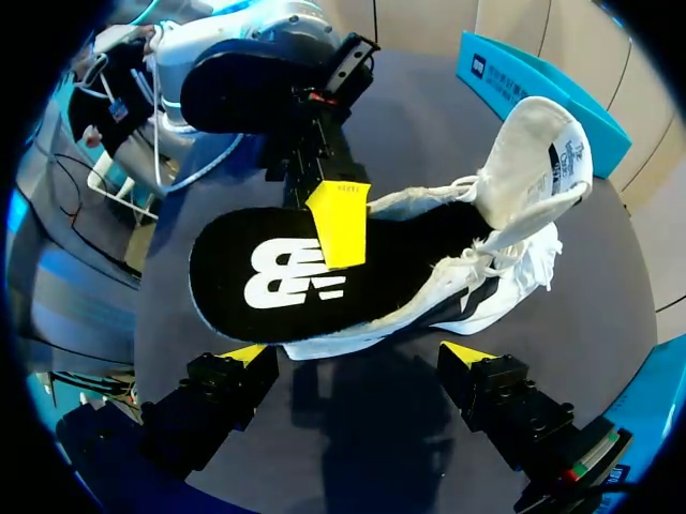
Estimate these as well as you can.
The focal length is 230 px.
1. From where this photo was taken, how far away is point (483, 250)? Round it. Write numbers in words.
ten centimetres
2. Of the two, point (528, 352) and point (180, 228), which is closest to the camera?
point (528, 352)
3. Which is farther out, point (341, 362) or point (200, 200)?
point (200, 200)
